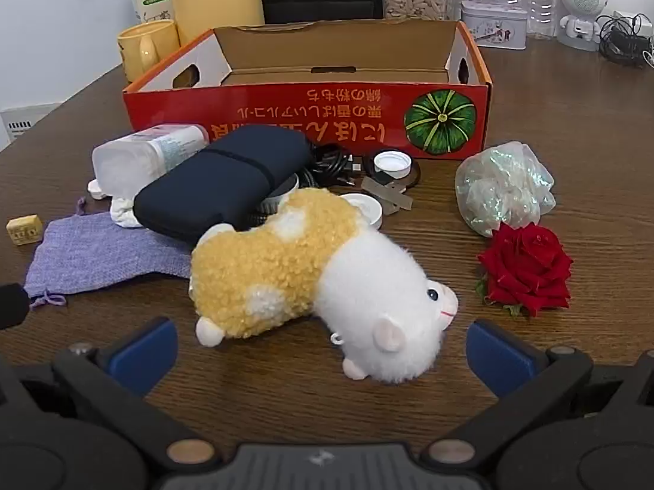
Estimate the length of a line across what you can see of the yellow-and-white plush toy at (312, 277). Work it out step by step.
True span ~ 13.9 cm
Edge pixels: (193, 251), (456, 310)
Span in pixels = sqrt((456 - 193)**2 + (310 - 251)**2) = 270 px
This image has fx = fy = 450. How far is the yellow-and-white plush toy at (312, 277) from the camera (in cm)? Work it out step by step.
Distance from the camera = focal length * true span / span in pixels = 450 * 13.9 / 270 = 23.2 cm
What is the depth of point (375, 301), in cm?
19.9
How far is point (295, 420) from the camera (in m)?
0.199
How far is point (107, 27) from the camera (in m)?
0.918
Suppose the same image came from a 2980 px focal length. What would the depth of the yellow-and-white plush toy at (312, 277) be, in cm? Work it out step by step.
Distance from the camera = focal length * true span / span in pixels = 2980 * 13.9 / 270 = 153.4 cm
